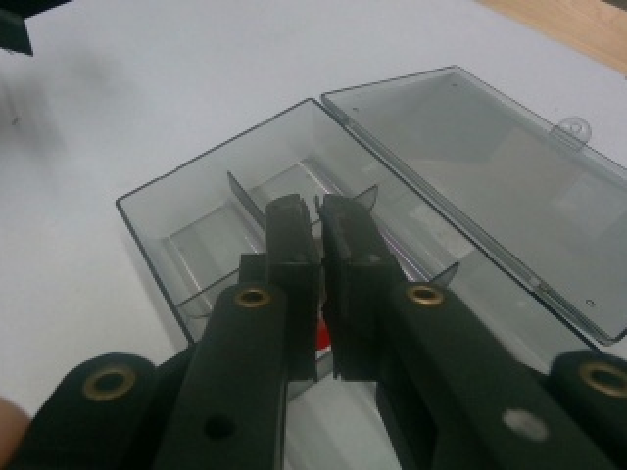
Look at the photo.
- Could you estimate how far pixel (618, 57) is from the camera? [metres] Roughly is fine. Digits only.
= 0.34
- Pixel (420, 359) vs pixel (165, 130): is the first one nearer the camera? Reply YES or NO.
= YES
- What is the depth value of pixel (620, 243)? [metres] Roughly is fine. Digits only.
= 0.23
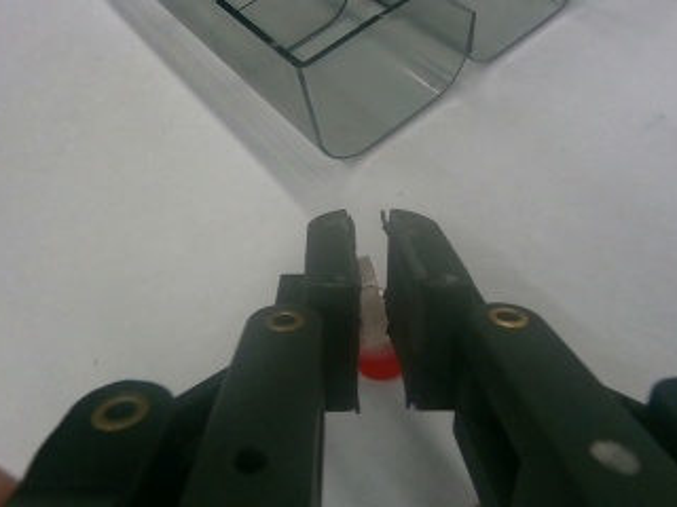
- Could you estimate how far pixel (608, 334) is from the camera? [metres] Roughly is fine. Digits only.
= 0.11
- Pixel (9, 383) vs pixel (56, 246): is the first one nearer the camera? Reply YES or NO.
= YES
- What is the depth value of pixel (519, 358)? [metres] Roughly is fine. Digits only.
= 0.06
